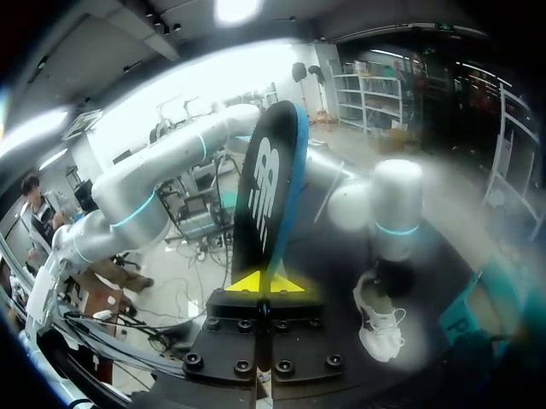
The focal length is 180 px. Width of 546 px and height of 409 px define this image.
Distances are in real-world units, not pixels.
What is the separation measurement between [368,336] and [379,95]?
13.665ft

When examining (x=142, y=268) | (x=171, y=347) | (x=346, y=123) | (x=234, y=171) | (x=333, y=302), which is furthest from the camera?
(x=346, y=123)

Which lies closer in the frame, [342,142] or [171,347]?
[171,347]

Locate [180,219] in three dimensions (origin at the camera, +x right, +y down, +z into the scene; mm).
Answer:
(-986, 147, 1870)

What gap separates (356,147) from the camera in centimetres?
314.0

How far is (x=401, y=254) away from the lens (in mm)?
275

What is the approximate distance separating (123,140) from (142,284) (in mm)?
3896

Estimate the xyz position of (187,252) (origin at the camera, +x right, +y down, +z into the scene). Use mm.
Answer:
(-943, 542, 1919)

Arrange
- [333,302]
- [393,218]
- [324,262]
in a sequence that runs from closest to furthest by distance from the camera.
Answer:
[393,218], [333,302], [324,262]

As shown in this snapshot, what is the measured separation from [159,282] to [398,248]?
215.0 cm

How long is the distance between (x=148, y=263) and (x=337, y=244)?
7.571ft

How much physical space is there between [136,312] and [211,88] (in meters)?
4.437

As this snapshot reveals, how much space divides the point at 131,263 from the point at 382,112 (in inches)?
210.11

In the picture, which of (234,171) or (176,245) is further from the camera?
(234,171)

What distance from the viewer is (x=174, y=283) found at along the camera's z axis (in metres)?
1.591

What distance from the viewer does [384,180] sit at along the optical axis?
245 millimetres

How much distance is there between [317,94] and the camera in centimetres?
413.1

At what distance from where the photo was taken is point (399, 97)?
2.136 meters

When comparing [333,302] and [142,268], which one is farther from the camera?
[142,268]

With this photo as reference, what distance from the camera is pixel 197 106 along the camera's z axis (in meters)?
2.909

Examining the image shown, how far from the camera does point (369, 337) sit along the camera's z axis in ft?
1.056

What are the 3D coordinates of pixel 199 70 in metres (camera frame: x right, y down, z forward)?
(-1.577, -3.142, 3.050)

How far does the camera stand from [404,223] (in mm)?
244
